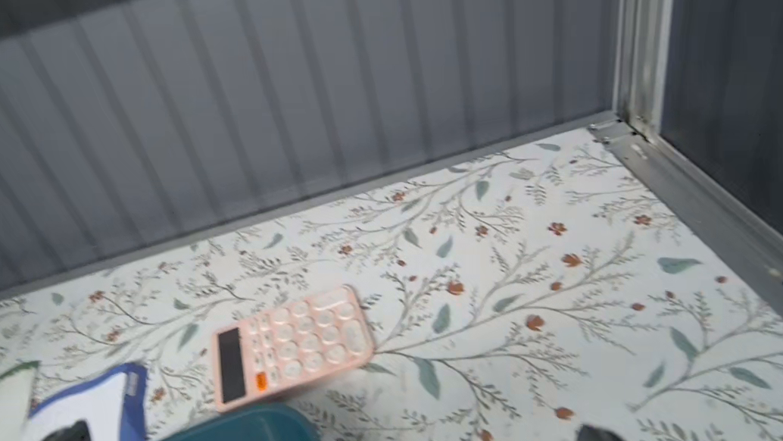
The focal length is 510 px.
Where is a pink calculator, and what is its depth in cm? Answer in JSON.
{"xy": [306, 341], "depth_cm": 46.3}
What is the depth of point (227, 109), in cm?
60.2
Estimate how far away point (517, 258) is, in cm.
49.4
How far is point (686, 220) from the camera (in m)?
0.489
